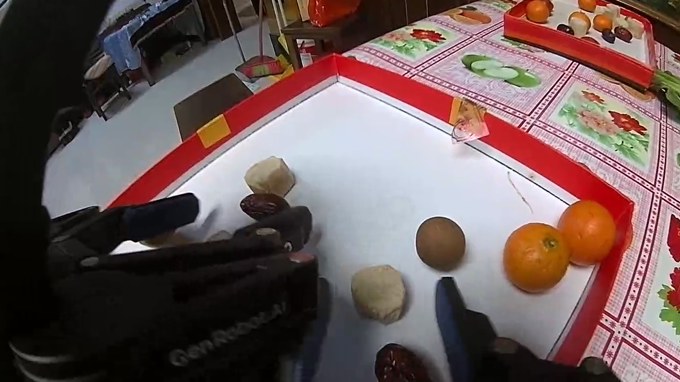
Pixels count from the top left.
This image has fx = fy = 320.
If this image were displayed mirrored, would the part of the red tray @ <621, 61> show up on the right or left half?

Left

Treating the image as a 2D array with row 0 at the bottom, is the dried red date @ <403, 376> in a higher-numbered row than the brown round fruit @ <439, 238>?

No

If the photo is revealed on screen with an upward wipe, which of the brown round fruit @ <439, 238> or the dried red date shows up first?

The dried red date

